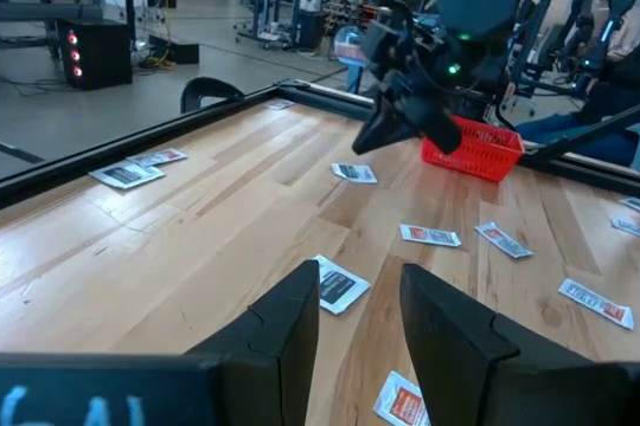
**Question:** Based on the hand-eye camera, up or down to aim at the thin white packet at column 618, row 312?
**Answer:** It's down.

**Question:** If the end effector should aim straight at the red-printed packet at column 398, row 407, what in-plane move is needed?
**Answer:** 0.03m to the right and 0.14m down should do it.

**Question:** Could you tell me how far to the left or right the thin white packet at column 618, row 312 is from the fingers?
**Answer:** About 0.26m to the right, I think.

**Question:** What's the camera's distance to the thin white packet at column 618, row 312?
**Answer:** Depth: 0.36m.

**Question:** From the tips of the fingers, how far forward along the approach axis is the red-printed packet at column 398, row 407?
**Answer:** 0.09m along the approach axis.

